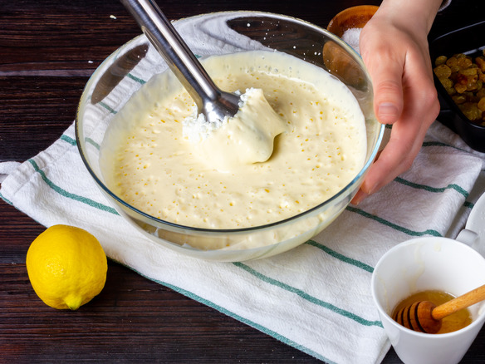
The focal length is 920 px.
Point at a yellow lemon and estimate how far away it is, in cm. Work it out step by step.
Location: (66, 267)
Endpoints: (51, 226), (80, 306)
Apparent size = sqrt((80 - 51)^2 + (306 - 226)^2) = 85 px
Physical size ≈ 6.6 cm
Distance = focal length * physical size / apparent size = 920 * 6.6 / 85 = 71.4 cm
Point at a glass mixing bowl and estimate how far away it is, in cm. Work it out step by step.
Location: (208, 44)
Endpoints: (78, 139), (372, 106)
Apparent size = sqrt((372 - 78)^2 + (139 - 106)^2) = 296 px
Physical size ≈ 25.4 cm
Distance = focal length * physical size / apparent size = 920 * 25.4 / 296 = 78.9 cm
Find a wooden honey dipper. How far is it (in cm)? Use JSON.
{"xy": [436, 313], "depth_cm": 67.4}
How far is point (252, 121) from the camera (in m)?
0.73
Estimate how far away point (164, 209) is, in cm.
71.7
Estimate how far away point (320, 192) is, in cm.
72.6
